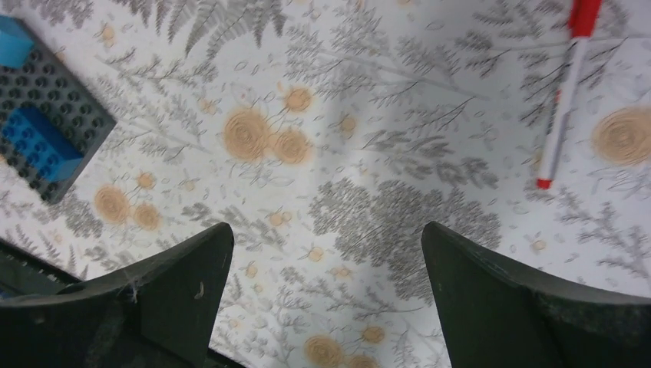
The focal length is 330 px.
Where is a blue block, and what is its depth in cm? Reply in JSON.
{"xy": [37, 139], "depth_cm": 30.0}
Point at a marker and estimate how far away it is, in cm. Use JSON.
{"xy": [579, 23], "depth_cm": 20.5}
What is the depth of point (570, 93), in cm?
21.8
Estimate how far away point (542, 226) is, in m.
0.250
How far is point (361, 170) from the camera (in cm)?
27.1
